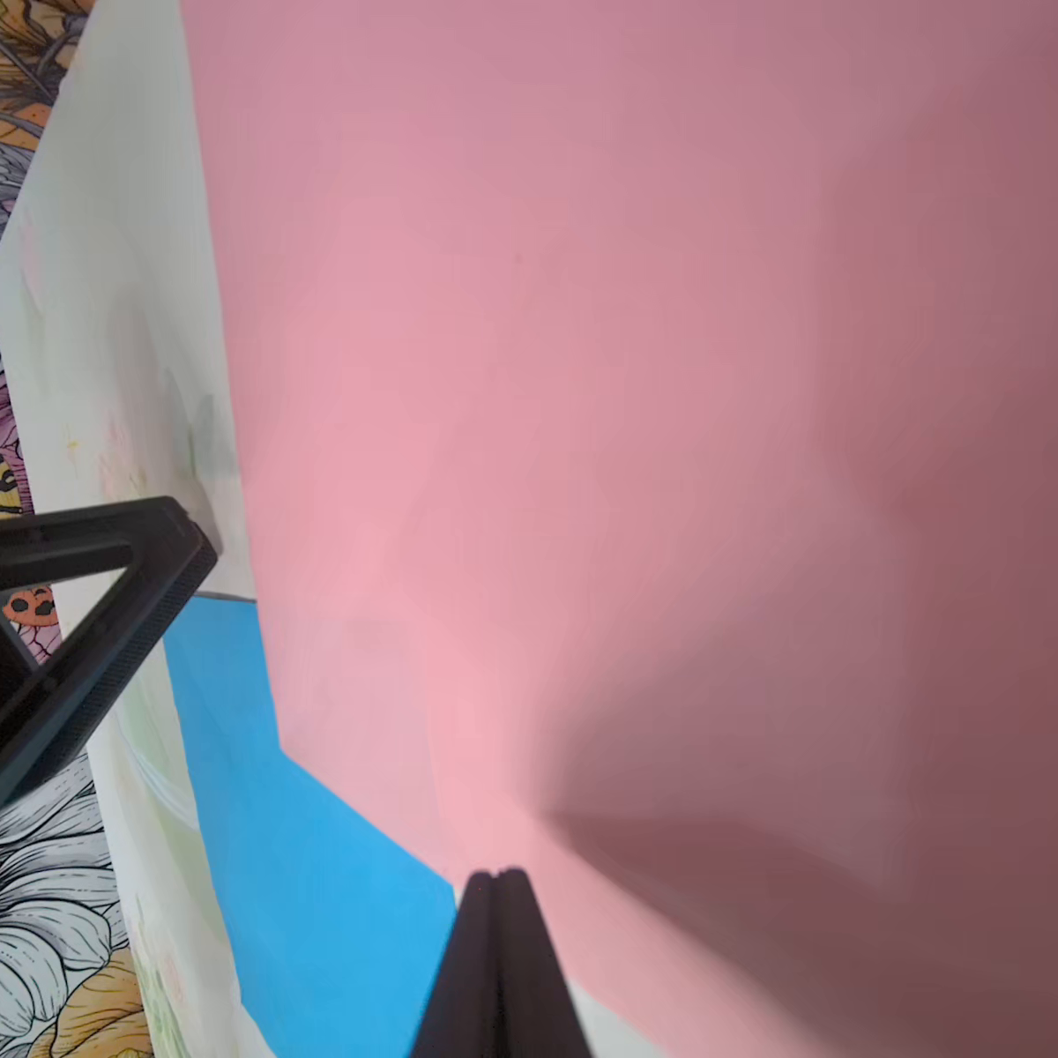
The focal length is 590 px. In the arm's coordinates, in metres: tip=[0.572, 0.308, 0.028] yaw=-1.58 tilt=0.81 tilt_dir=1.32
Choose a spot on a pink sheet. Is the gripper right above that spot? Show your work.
Pink sheet: at (790, 354)
Going straight down, the gripper lands at: (546, 852)
Error right in the image ~ 0.030 m
Error up in the image ~ 0.076 m
Image right, in the arm's axes = (cos(yaw), sin(yaw)) = (cos(-1.58), sin(-1.58)) = (-0.009, -1.000)
Image up, in the arm's axes = (-sin(yaw), cos(yaw)) = (1.000, -0.009)
Move = error right * image right + error up * image up = 0.030 * (-0.009, -1.000) + 0.076 * (1.000, -0.009) = (0.076, -0.031) m
New position = tip + move = (0.572, 0.308) + (0.076, -0.031) = (0.648, 0.277) m
Length of the move = sqrt(0.076**2 + (-0.031)**2) = 0.082 m
Lined up (within 0.02 m)? 0.082 >= 0.02, so no
